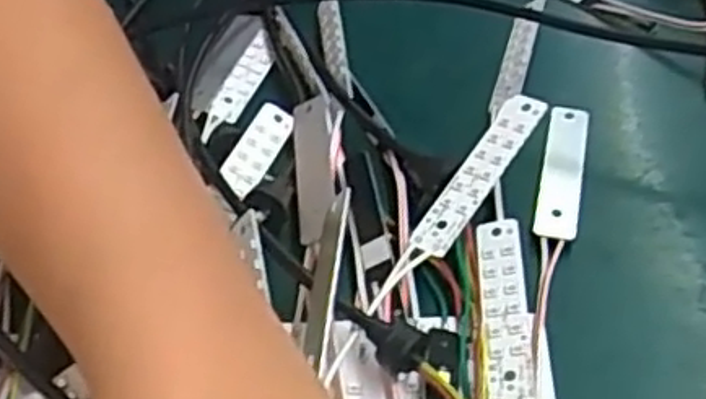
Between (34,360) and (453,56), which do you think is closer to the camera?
(34,360)

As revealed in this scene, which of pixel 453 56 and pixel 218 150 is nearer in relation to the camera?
pixel 218 150

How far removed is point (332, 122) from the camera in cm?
30.8

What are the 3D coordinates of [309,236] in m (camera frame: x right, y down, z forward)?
(-0.013, 0.011, 0.277)

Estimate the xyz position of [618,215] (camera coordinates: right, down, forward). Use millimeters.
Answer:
(79, 5, 279)

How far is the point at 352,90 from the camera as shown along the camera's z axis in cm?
31.8

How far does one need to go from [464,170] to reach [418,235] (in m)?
0.024

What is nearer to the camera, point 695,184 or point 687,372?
point 687,372

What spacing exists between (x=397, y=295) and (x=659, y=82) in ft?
0.426

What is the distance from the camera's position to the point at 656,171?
296 millimetres

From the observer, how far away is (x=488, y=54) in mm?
333

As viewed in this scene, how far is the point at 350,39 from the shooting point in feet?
1.099

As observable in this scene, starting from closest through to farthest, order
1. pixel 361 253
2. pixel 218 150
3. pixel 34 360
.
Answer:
pixel 34 360
pixel 361 253
pixel 218 150

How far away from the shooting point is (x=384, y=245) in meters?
0.266

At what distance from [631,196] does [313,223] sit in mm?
98

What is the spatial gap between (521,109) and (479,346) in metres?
0.074

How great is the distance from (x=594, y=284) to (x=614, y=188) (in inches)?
1.64

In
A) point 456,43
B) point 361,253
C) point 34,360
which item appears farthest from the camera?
point 456,43

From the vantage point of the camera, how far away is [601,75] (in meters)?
0.318

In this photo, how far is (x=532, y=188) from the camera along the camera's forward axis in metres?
0.279

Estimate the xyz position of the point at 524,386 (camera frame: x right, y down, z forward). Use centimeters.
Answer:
(4.3, 4.7, 23.7)

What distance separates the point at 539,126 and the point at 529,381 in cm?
8.1

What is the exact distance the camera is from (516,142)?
0.277m
